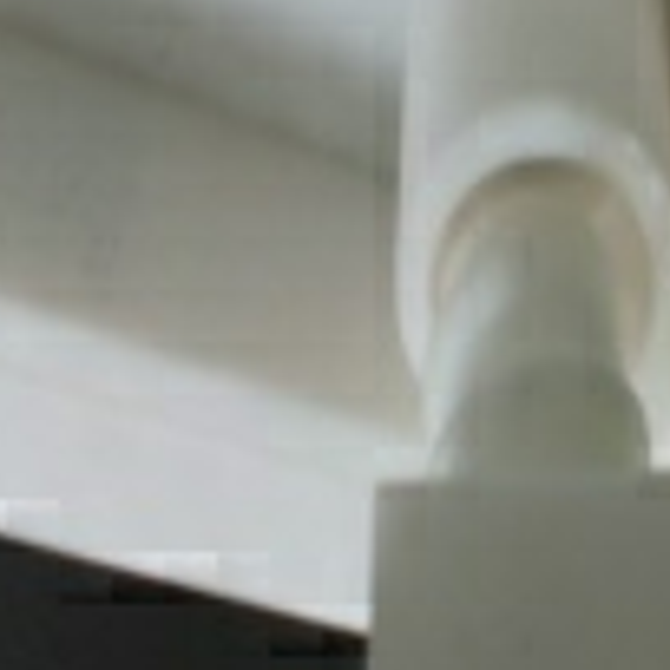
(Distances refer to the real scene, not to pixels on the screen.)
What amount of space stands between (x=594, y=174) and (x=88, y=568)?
120 millimetres

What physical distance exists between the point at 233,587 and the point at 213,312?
0.02 metres

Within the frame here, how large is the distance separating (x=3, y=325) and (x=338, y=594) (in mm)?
44

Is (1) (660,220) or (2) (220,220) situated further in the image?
(2) (220,220)

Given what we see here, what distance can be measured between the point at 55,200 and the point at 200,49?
0.02m

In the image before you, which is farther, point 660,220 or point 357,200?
point 357,200

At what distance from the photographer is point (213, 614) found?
0.20m

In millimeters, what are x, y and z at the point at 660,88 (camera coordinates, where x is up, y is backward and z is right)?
(15, -110, 35)

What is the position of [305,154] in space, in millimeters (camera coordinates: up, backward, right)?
(13, -138, -4)

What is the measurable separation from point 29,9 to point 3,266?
0.02 m

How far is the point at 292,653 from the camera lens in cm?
20.2

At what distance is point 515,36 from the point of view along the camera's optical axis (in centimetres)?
10.6

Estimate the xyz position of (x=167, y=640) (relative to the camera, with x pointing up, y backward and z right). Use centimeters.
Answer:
(-3.3, -20.2, -3.1)

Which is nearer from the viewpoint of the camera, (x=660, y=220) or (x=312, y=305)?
(x=660, y=220)

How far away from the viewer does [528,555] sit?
0.249ft

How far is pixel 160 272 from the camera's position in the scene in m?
0.13

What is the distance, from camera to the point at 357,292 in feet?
0.43

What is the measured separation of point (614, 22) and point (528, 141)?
14 millimetres

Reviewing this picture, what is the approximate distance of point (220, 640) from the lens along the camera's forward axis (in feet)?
0.66

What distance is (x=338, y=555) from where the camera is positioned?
13.4 centimetres

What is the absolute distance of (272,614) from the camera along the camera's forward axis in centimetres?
19.7
